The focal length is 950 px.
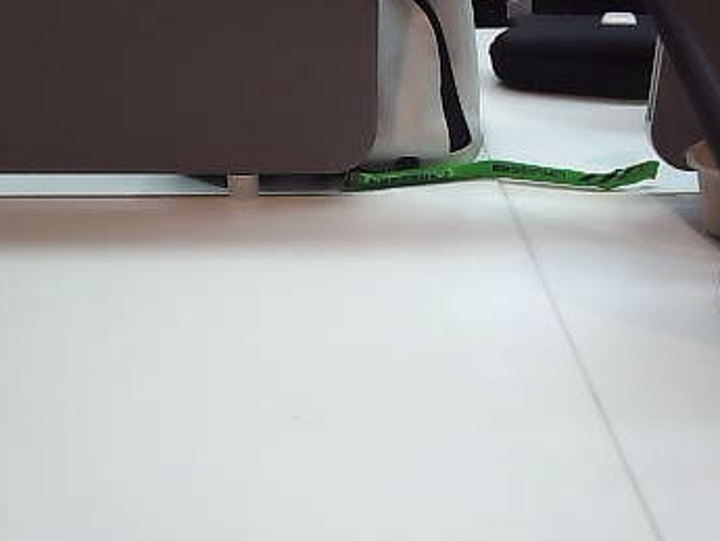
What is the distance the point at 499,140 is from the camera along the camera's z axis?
0.883m

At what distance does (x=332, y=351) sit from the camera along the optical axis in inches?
19.79

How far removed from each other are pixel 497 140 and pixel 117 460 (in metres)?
0.564

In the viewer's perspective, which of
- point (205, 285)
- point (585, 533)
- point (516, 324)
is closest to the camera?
point (585, 533)

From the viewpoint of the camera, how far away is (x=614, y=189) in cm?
75.1

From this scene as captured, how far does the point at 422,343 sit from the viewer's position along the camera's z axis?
513 mm

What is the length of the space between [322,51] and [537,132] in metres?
0.297

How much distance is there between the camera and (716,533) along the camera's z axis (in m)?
0.370

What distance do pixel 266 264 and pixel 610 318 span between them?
0.218 m

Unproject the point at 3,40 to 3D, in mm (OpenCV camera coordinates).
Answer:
(-251, -161, 672)

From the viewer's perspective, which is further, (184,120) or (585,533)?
(184,120)

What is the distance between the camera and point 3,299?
0.563 metres

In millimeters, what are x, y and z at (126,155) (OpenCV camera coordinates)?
(-175, -86, 713)

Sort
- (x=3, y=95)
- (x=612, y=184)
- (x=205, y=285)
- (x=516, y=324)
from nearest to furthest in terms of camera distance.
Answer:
(x=516, y=324) → (x=205, y=285) → (x=3, y=95) → (x=612, y=184)

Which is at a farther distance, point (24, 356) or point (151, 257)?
point (151, 257)

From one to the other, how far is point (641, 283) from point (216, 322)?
260 millimetres

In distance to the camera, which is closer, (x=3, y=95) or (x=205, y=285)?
(x=205, y=285)

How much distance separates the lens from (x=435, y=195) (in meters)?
0.736

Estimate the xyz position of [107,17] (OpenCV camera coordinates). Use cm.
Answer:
(-17.6, -17.6, 66.8)

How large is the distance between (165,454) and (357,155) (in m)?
0.356

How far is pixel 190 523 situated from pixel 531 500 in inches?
5.45

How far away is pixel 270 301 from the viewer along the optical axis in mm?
560

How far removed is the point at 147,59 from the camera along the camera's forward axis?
0.681 m
